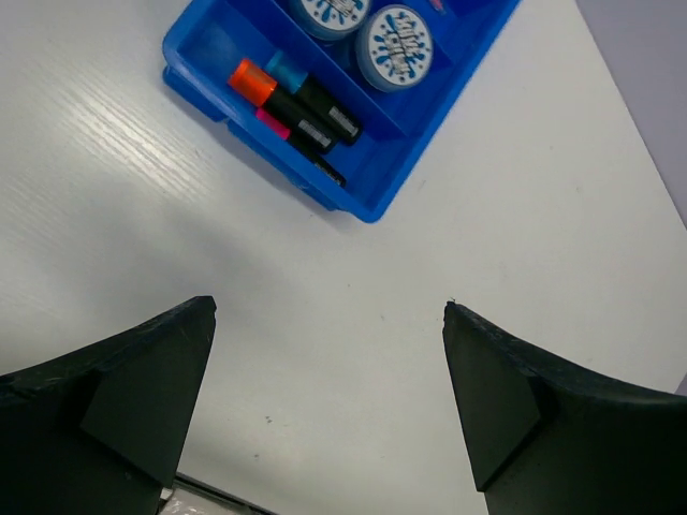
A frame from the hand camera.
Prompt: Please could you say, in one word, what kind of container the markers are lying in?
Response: Tray

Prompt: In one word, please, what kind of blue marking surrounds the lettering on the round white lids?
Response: Splatter

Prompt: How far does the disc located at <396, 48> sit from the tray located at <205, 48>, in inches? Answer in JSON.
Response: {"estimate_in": 6.1}

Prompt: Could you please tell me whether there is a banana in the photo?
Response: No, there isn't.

